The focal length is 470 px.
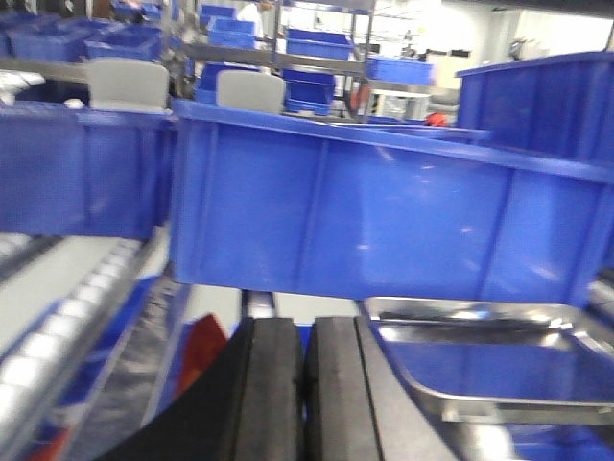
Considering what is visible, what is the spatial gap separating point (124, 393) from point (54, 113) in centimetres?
43.5

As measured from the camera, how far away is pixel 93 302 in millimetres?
468

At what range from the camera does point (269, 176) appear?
44.8cm

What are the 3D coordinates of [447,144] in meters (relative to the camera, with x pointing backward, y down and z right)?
(-0.452, -0.062, 0.148)

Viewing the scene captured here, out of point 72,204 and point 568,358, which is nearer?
point 568,358

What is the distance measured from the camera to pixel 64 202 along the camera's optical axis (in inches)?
25.50

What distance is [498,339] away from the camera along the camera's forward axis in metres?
0.474

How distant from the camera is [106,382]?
12.77 inches

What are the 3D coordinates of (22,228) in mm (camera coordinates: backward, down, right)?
(-652, 25, -366)

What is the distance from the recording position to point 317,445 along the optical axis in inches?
2.80

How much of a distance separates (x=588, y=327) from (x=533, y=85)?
0.431m

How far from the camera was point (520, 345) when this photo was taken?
46.7 centimetres

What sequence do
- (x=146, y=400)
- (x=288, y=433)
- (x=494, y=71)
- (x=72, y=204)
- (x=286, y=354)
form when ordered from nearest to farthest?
(x=288, y=433) < (x=286, y=354) < (x=146, y=400) < (x=72, y=204) < (x=494, y=71)

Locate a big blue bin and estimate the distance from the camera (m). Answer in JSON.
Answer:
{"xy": [384, 216], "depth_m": 0.473}

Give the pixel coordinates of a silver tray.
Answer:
(489, 360)

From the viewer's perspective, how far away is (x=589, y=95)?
2.039 ft

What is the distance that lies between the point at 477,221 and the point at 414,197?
7.3cm

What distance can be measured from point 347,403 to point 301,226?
38.8cm

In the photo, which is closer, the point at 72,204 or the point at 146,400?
the point at 146,400
